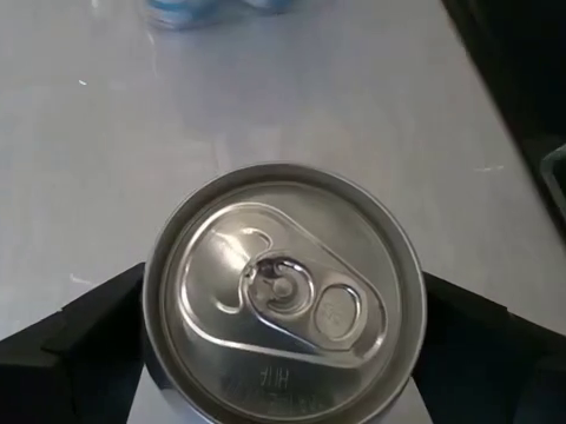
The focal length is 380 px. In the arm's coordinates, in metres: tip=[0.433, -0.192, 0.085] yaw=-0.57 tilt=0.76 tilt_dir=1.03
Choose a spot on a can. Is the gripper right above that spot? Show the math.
Can: pixel (284, 289)
Spot straight below the gripper: (277, 281)
Gap right in the picture ≈ 0.000 m
Gap up in the picture ≈ -0.009 m
Picture right, in the arm's axes = (cos(yaw), sin(yaw)) = (cos(-0.57), sin(-0.57)) = (0.842, -0.540)
Picture up, in the arm's axes = (-sin(yaw), cos(yaw)) = (0.540, 0.842)
Move = gap right × picture right + gap up × picture up = 0.000 × (0.842, -0.540) + (-0.009) × (0.540, 0.842) = (-0.005, -0.008) m
Goal = tip + move = (0.433, -0.192) + (-0.005, -0.008) = (0.428, -0.200) m
Length of the move = √((-0.005)² + (-0.008)²) = 0.009 m
Lined up (within 0.02 m)? 0.009 < 0.02, so yes
